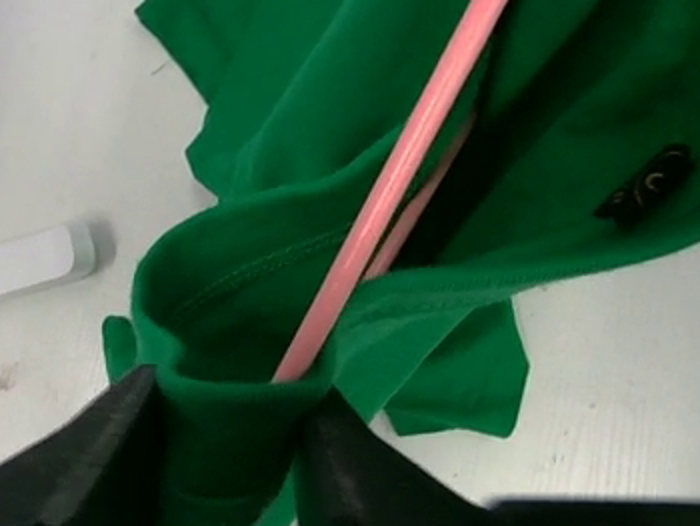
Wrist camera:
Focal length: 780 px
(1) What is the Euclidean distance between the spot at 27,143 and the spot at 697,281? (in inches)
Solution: 15.7
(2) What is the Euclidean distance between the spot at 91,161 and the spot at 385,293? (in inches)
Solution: 14.7
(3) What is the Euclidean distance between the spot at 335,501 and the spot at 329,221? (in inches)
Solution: 2.7
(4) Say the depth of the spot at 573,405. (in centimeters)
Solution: 44.7
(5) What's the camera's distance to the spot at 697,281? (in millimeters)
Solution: 457
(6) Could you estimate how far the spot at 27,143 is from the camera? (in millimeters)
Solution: 462
